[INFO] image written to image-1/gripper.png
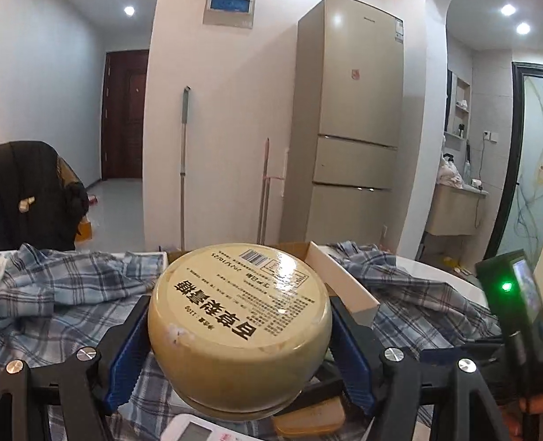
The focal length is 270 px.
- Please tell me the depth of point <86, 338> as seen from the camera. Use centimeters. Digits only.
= 23
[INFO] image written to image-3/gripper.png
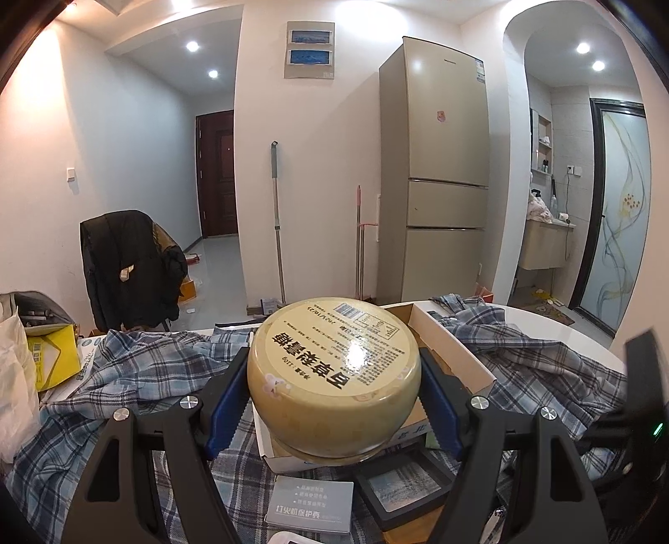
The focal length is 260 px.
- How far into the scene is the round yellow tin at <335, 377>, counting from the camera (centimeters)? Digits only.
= 8
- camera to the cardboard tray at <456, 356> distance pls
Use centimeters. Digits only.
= 29
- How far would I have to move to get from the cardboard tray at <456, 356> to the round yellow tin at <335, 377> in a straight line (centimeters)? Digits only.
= 26
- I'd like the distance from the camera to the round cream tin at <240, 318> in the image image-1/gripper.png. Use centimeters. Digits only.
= 8
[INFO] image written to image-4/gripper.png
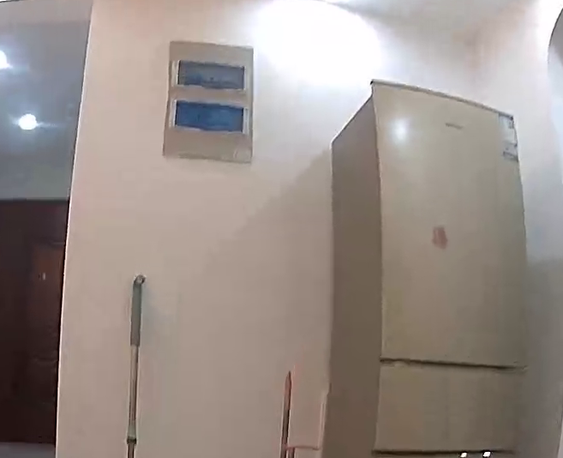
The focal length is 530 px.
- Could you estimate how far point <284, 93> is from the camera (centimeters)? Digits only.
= 205
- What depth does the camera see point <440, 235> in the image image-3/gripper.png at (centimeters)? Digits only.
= 129
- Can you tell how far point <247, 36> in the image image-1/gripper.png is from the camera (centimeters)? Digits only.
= 146
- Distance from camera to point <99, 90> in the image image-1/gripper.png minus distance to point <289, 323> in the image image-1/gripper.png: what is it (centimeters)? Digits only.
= 315
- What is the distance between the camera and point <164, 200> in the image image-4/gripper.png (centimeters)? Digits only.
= 185
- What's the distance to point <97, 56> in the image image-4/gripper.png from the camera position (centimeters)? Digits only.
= 193
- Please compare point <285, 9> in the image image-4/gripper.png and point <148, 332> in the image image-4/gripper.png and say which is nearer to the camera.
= point <148, 332> in the image image-4/gripper.png
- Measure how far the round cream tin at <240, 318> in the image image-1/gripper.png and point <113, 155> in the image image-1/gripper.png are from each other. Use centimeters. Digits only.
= 456
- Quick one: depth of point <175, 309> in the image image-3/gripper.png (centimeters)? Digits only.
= 136
